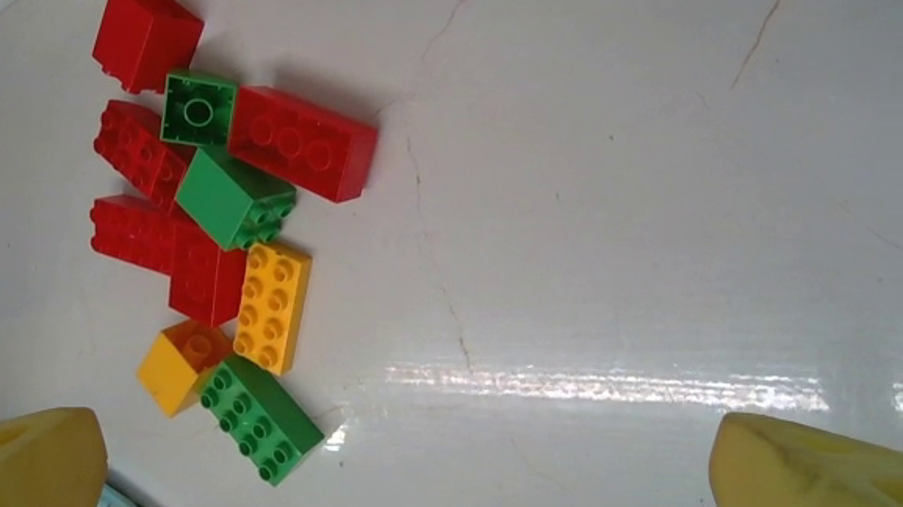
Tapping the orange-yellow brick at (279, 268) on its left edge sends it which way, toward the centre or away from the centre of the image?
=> toward the centre
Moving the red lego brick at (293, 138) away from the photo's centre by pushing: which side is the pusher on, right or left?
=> right
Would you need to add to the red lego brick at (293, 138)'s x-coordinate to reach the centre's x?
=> yes
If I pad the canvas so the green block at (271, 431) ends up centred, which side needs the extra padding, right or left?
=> left
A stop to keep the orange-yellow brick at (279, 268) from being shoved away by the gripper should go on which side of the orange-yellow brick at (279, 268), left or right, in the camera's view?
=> left
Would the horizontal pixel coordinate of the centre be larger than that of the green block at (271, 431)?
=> yes
